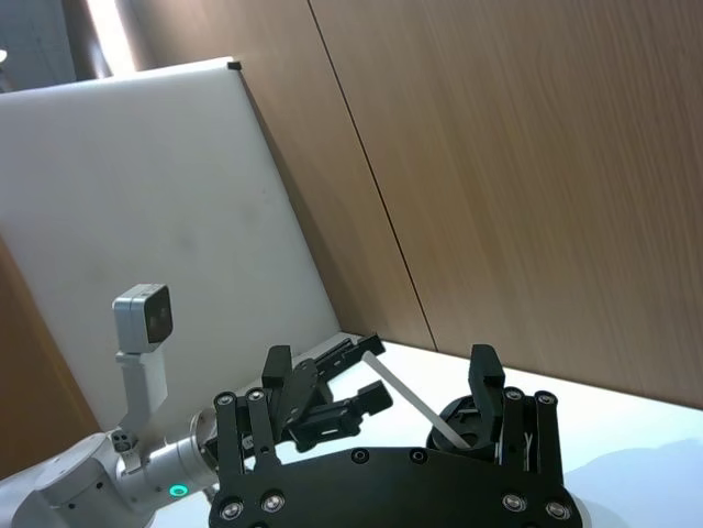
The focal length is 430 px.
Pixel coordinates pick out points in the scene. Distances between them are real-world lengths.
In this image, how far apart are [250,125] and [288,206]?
7.78 inches

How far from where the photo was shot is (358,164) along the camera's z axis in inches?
28.99

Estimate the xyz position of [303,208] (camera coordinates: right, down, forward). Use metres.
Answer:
(-0.113, -0.127, 0.984)

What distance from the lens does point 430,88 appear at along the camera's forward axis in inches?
21.22

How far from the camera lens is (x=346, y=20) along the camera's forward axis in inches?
24.28

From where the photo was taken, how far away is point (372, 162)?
70.1cm

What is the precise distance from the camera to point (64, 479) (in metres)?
0.331

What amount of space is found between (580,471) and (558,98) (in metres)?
0.355

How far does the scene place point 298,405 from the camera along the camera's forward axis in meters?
0.310

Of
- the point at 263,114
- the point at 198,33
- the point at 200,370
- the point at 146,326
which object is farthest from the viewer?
the point at 198,33

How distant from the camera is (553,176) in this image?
450 millimetres

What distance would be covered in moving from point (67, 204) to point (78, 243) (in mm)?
73

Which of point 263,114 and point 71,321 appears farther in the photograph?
point 263,114

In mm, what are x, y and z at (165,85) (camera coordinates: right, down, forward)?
(-383, -364, 871)

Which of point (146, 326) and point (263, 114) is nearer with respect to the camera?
point (146, 326)

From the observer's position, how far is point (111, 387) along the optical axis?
31.57 inches

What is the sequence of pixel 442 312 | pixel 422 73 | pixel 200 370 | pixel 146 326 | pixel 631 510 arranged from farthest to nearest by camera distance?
pixel 200 370, pixel 442 312, pixel 422 73, pixel 631 510, pixel 146 326

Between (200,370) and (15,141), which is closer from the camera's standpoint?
(15,141)

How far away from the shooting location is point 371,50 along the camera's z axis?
598 mm

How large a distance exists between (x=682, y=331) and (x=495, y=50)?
0.333 metres

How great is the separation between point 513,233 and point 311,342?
0.635 m

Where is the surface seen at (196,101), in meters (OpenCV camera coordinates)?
(-0.332, -0.342, 0.904)

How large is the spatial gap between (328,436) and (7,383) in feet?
2.481
